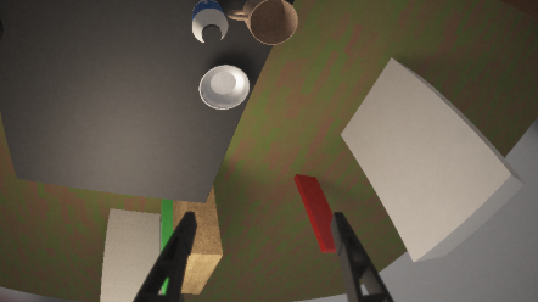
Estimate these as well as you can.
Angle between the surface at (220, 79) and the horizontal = 1 degree
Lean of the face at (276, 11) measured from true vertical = 89 degrees
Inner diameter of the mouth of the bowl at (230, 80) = 11 centimeters
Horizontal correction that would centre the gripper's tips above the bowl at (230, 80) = 17 centimeters
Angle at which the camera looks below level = 46 degrees
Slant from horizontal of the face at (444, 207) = 90 degrees
